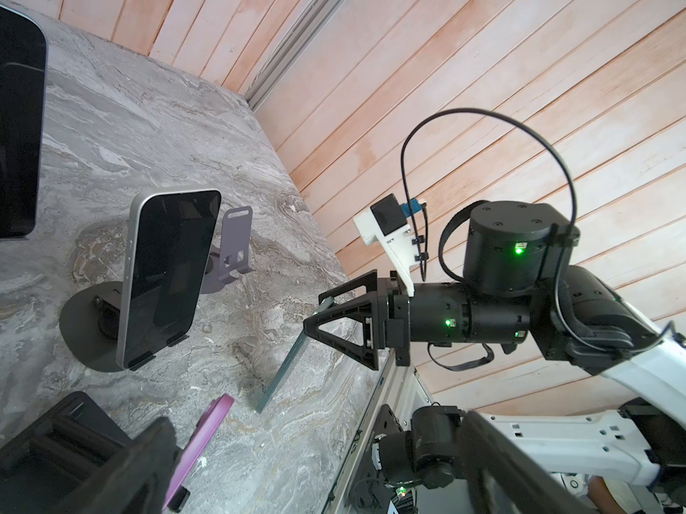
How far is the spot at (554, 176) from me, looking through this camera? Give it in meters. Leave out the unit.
0.587
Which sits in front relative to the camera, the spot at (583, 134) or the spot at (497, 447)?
spot at (497, 447)
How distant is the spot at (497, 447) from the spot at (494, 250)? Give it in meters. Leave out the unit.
0.190
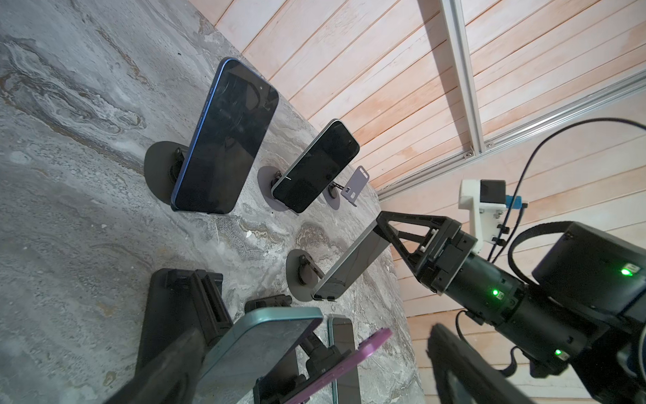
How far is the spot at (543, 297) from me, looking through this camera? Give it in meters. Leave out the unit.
0.222
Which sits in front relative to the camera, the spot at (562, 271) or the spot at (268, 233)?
spot at (562, 271)
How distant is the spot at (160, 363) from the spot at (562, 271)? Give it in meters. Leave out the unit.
0.290
